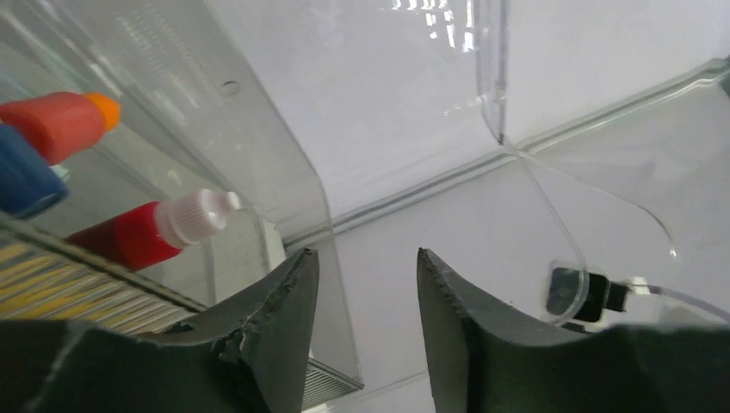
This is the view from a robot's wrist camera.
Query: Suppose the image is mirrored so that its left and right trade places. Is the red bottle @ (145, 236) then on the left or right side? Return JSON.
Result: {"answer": "right"}
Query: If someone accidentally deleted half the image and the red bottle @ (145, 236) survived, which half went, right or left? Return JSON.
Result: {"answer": "right"}
